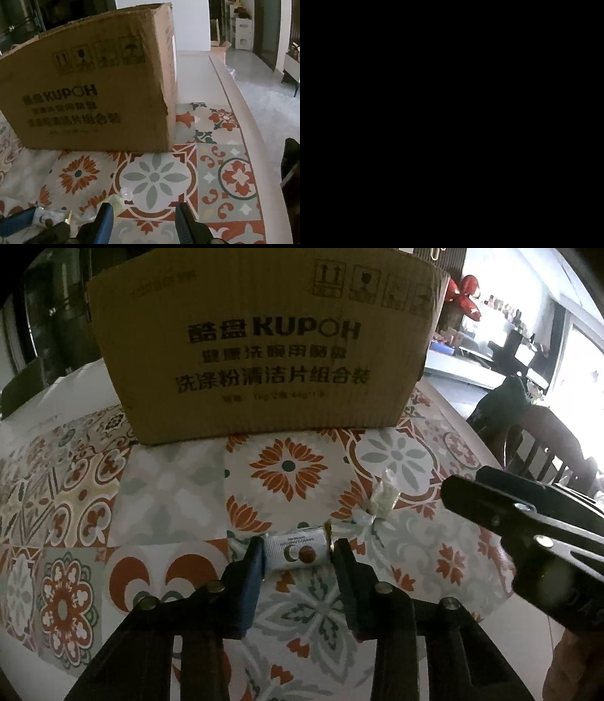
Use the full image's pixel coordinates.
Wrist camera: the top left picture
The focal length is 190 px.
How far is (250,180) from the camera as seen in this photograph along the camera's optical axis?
0.167 metres

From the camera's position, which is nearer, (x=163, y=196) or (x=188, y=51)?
(x=163, y=196)

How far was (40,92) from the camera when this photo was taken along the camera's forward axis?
0.174 meters

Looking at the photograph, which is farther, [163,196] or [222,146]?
[222,146]

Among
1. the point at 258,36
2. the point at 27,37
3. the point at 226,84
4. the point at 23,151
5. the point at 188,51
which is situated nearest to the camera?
the point at 23,151

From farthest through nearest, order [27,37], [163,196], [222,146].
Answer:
[27,37]
[222,146]
[163,196]

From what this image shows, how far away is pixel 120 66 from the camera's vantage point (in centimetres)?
14.6

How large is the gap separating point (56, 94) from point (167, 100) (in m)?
0.112

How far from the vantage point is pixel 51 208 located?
16.7 centimetres

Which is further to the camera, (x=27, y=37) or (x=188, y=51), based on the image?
(x=27, y=37)

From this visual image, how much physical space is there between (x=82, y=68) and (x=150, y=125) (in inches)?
3.29

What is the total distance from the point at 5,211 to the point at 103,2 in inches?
56.30

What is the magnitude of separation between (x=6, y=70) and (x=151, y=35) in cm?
15.9

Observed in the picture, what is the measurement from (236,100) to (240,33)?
127.64 inches

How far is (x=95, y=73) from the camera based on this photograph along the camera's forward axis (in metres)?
0.153

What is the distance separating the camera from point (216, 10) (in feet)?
9.997

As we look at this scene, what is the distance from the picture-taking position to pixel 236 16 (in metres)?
2.762

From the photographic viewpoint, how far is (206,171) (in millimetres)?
185

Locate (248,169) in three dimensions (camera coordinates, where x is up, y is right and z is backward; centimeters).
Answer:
(-4.7, 10.6, -17.8)

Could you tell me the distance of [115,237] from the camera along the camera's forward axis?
0.139m

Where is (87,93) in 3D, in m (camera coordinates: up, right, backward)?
(0.028, -0.057, -0.168)

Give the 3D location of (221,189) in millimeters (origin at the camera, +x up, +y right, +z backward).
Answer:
(-63, 70, -164)

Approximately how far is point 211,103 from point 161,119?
0.141 meters
